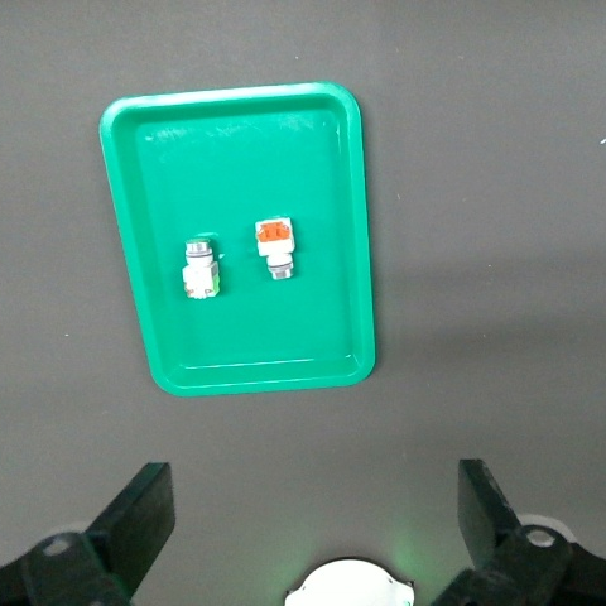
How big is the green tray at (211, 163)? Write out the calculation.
Real span ≈ 32.8 cm
Opposite edges: (227, 90), (250, 390)
Apparent span = √((250 − 227)² + (390 − 90)²) = 301 px
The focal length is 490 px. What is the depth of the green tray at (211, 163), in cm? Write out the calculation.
Depth = focal length × real span / apparent span = 490 × 32.8 / 301 = 53.4 cm
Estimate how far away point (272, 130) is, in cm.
51.5
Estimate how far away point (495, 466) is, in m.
0.648
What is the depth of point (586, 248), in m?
0.559
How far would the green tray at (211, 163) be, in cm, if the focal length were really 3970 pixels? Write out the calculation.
Depth = focal length × real span / apparent span = 3970 × 32.8 / 301 = 432.6 cm
